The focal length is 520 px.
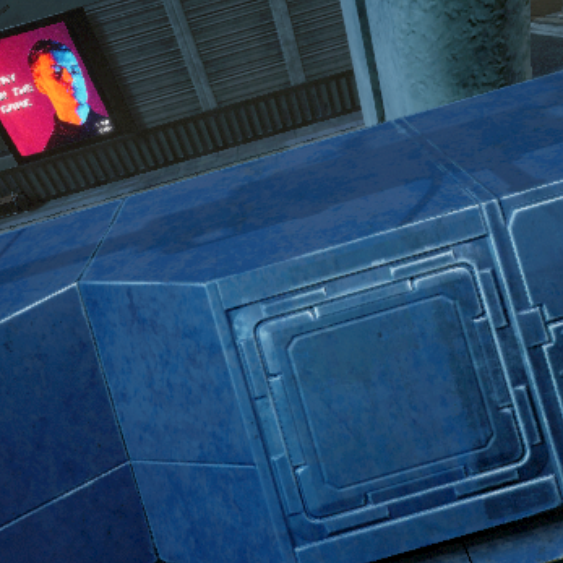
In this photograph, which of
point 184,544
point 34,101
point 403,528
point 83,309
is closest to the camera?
point 403,528

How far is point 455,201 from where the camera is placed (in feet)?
5.19

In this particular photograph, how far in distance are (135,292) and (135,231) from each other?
521 millimetres

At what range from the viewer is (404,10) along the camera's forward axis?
9.52 ft

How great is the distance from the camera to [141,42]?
11034 millimetres

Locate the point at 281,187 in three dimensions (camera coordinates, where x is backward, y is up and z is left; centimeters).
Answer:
(-217, 36, -1)

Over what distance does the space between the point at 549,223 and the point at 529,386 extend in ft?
1.60

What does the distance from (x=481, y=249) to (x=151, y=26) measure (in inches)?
427

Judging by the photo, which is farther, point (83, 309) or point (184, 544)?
point (83, 309)

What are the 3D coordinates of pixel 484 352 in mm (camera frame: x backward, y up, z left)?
(-1451, -212, -599)

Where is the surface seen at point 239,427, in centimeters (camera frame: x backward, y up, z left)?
(-153, -44, 12)

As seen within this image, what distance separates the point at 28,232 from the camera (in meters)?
2.64

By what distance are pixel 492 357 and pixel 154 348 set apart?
1.06 meters

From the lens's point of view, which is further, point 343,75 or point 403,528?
point 343,75

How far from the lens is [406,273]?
152 centimetres

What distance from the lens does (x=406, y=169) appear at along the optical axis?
6.38 feet

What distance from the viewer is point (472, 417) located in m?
1.43

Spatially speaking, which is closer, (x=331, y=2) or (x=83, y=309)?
(x=83, y=309)

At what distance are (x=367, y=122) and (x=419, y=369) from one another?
379 centimetres

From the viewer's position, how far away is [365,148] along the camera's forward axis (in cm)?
231

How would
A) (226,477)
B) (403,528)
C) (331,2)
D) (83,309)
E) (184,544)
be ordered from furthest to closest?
(331,2) > (83,309) > (184,544) > (226,477) > (403,528)

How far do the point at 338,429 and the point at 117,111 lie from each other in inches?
438

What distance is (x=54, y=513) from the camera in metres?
1.69
